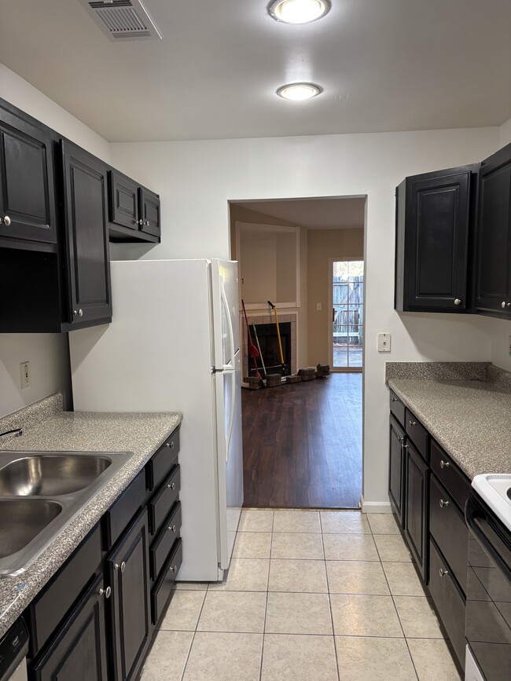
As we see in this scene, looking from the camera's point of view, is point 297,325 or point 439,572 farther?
point 297,325

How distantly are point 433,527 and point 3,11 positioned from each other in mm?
2585

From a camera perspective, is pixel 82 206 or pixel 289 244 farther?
pixel 289 244

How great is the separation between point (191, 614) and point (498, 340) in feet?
7.61

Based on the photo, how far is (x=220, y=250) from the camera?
3.22 metres

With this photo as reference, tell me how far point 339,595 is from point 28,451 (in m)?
1.62

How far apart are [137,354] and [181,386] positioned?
0.89 ft

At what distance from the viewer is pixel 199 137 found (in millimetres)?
3104

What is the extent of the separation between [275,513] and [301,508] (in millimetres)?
188

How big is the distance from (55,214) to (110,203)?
1.86 feet

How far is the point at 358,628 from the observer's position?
2.21 metres

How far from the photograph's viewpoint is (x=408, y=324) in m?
3.21

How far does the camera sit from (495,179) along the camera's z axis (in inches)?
93.0

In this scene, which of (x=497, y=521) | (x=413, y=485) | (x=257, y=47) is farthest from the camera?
(x=413, y=485)

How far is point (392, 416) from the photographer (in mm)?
3156

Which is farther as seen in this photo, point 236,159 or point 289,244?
point 289,244

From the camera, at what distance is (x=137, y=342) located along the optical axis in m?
2.47

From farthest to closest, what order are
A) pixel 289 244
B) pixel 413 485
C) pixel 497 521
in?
pixel 289 244
pixel 413 485
pixel 497 521

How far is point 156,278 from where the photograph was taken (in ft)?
7.94

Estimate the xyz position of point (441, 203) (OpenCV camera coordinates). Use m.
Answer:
(1.02, -0.75, 2.72)

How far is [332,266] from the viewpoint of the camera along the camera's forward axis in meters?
8.73

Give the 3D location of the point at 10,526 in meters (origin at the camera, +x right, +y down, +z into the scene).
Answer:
(-0.73, 0.55, 1.48)

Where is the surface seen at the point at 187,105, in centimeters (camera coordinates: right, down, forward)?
(-35, -120, 254)
